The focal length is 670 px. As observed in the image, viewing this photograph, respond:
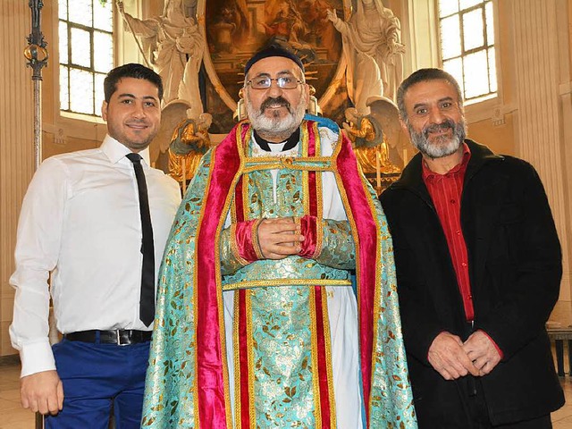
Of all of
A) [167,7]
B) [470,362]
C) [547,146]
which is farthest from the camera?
[167,7]

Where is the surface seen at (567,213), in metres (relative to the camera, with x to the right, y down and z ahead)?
(4.67, -0.02, 11.17)

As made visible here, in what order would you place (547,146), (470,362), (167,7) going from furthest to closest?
1. (167,7)
2. (547,146)
3. (470,362)

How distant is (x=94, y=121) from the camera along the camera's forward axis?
1427 cm

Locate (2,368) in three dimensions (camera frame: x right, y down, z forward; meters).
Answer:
(-4.10, 2.23, 9.71)

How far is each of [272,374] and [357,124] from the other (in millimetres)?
11141

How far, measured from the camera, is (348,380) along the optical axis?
2.76 m

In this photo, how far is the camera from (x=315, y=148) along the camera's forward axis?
9.77 ft

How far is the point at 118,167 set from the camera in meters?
3.04

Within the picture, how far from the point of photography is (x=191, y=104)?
1403cm

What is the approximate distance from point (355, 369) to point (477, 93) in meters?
12.3

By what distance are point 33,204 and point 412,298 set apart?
1615 millimetres

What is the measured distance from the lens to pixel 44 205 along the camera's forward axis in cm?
279

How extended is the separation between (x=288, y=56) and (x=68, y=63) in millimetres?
12617

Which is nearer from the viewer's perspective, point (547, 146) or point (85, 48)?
point (547, 146)

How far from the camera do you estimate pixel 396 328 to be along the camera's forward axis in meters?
2.65

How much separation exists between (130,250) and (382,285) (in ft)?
3.50

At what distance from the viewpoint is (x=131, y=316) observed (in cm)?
278

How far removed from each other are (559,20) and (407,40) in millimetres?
4146

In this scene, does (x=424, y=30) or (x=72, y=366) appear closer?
(x=72, y=366)

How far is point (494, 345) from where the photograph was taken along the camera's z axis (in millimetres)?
2512

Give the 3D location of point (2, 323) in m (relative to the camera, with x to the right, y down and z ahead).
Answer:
(-4.42, 1.70, 10.46)

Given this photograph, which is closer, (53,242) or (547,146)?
(53,242)
